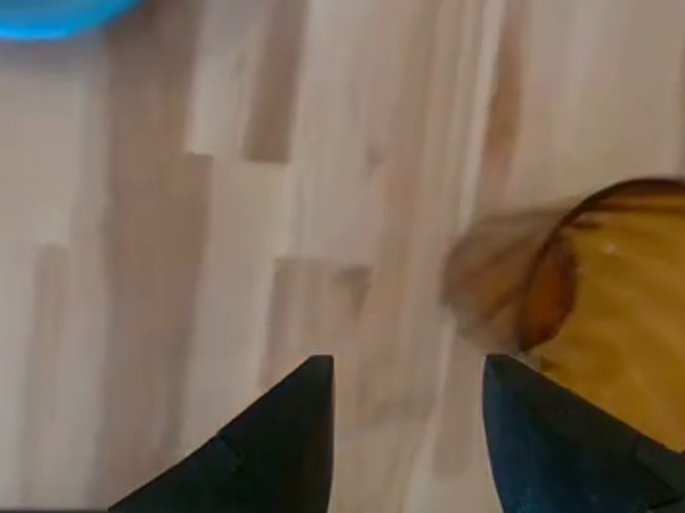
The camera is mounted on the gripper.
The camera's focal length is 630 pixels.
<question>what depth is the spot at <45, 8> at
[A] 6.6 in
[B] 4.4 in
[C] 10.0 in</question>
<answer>C</answer>
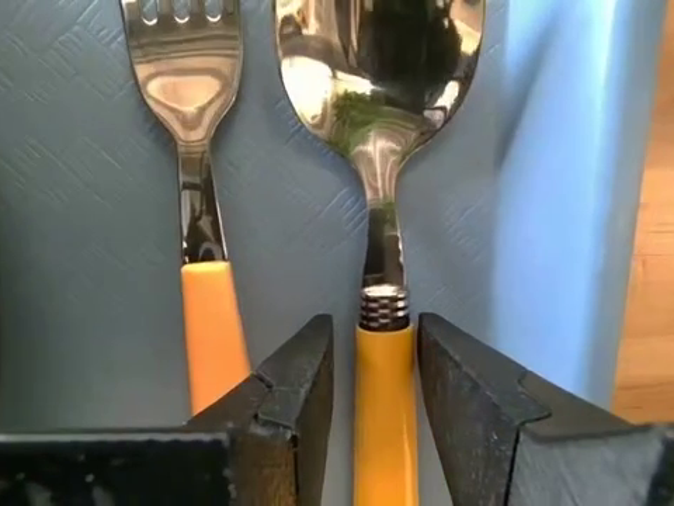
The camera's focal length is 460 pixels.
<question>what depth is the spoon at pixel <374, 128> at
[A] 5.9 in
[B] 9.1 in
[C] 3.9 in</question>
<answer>C</answer>
